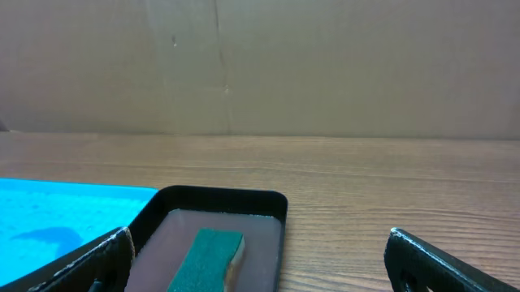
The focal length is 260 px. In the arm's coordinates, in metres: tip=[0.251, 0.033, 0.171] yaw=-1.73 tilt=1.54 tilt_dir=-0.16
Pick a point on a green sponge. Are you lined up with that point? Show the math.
Green sponge: at (206, 272)
Where the gripper would land if lowered vertically: below the image
Gap right in the image ≈ -0.059 m
Gap up in the image ≈ 0.106 m
Image right, in the arm's axes = (cos(yaw), sin(yaw)) = (cos(-1.73), sin(-1.73)) = (-0.159, -0.987)
Image up, in the arm's axes = (-sin(yaw), cos(yaw)) = (0.987, -0.159)
Move = gap right × image right + gap up × image up = -0.059 × (-0.159, -0.987) + 0.106 × (0.987, -0.159) = (0.114, 0.041) m
Target = tip + move = (0.251, 0.033) + (0.114, 0.041) = (0.365, 0.074) m
Distance to move = √(0.114² + 0.041²) = 0.121 m
Lined up (within 0.02 m)? 0.121 ≥ 0.02, so no
